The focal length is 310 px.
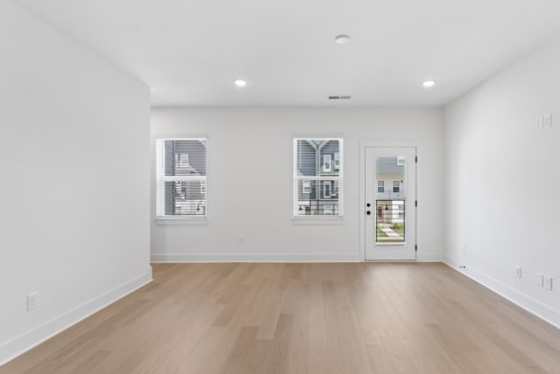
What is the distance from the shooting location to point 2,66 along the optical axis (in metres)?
2.33

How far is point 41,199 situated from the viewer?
2.66 m

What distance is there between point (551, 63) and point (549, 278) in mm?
2044

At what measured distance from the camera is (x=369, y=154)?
552cm

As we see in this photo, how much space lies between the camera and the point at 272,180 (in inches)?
216

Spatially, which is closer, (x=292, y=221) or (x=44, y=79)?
(x=44, y=79)

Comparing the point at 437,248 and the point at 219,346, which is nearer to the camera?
the point at 219,346

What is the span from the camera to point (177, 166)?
221 inches

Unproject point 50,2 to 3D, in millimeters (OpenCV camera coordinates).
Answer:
(-1768, -1424, 2461)

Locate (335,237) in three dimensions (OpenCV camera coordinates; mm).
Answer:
(982, 896, 5460)

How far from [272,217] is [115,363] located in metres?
3.48

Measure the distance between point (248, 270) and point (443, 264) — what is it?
3271 millimetres

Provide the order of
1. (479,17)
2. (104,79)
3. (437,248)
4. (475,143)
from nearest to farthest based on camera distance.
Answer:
(479,17), (104,79), (475,143), (437,248)

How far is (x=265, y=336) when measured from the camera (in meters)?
2.63

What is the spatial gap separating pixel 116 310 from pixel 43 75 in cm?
234

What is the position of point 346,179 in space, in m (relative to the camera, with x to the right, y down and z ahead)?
(1.17, -0.13, 5.49)

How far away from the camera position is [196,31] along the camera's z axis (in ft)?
9.44

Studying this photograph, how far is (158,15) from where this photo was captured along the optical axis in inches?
103

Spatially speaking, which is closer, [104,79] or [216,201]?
[104,79]

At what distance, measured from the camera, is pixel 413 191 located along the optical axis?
18.0 feet

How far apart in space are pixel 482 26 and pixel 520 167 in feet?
5.30

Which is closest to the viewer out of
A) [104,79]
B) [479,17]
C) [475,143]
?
[479,17]

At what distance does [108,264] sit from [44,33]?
7.63 ft
